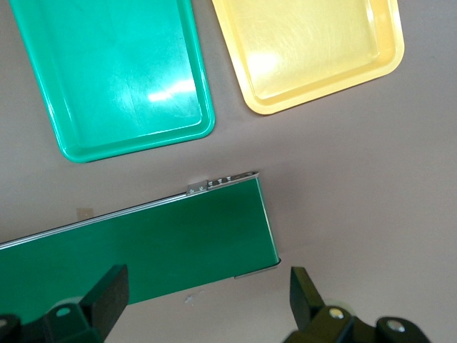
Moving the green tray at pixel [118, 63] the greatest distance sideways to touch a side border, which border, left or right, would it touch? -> right
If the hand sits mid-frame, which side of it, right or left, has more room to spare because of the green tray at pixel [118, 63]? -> right
